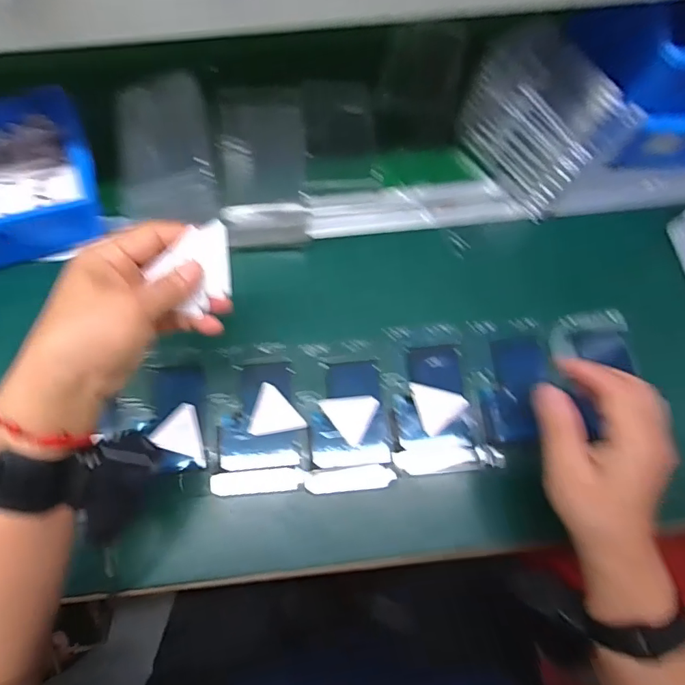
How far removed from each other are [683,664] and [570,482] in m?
0.132

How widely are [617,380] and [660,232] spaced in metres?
0.251

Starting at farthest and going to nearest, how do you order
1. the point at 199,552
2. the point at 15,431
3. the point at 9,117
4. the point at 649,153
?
the point at 649,153, the point at 9,117, the point at 199,552, the point at 15,431

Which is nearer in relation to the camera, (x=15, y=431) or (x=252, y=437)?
(x=15, y=431)

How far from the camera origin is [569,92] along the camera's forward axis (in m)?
0.479

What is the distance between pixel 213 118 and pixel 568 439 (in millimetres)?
396

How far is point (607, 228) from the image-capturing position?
564mm

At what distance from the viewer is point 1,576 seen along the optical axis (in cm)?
24.2

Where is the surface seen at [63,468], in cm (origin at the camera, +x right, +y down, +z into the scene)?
(-16.0, 7.2, 26.0)

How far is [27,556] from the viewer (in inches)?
9.88

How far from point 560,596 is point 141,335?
34.0 cm

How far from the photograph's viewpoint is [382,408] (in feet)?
1.367

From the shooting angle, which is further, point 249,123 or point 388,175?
point 388,175

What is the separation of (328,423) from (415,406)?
0.076 meters

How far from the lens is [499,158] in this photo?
0.497 meters

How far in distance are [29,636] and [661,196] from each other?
0.658 metres

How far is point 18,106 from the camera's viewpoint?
42.4cm

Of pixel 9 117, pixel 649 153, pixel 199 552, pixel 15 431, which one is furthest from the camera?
pixel 649 153

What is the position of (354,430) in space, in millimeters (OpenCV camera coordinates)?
(8, 75, 407)

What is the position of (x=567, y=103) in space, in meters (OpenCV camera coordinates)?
(0.200, -0.213, 0.484)

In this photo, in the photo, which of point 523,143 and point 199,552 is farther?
point 523,143

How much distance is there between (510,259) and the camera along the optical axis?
585mm

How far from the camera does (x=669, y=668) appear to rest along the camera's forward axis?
1.040 feet
